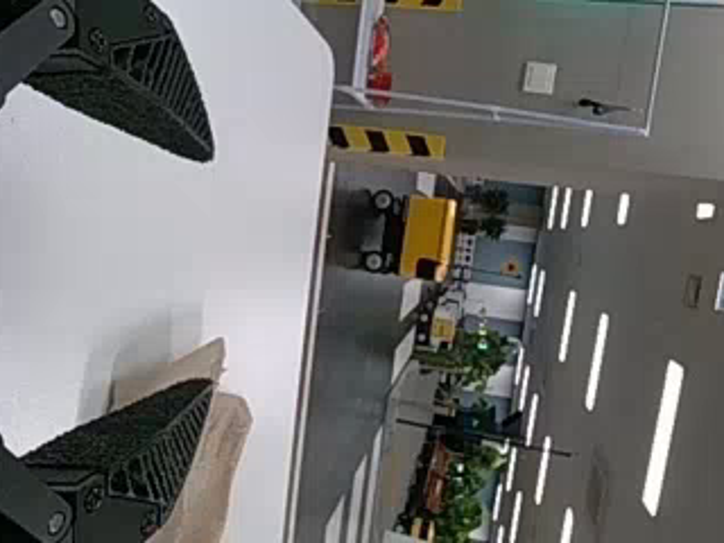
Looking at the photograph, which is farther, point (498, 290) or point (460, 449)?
point (498, 290)

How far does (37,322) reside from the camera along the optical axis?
0.29 metres

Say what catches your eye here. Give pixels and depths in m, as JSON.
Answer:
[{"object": "towel", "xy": [218, 464], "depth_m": 0.508}]

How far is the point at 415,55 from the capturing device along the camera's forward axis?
215.4 centimetres

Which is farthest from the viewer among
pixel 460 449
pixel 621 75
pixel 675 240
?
pixel 460 449

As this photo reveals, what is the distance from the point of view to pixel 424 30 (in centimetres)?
213.7

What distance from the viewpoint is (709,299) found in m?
3.34

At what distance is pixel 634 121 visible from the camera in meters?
1.92

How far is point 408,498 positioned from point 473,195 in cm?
740.9

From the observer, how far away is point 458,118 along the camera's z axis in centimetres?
210.9

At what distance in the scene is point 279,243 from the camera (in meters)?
0.59

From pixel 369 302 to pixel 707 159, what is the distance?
3.43 m

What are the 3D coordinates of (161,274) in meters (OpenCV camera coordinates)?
(-0.153, 0.003, 0.389)

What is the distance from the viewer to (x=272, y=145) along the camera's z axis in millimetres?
537

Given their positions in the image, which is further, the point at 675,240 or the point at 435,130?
the point at 675,240

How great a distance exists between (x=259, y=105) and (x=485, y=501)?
12.21 metres

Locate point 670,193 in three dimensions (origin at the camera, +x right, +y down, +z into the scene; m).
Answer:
(1.536, -0.389, 2.311)

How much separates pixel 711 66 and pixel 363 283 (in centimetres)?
319.0
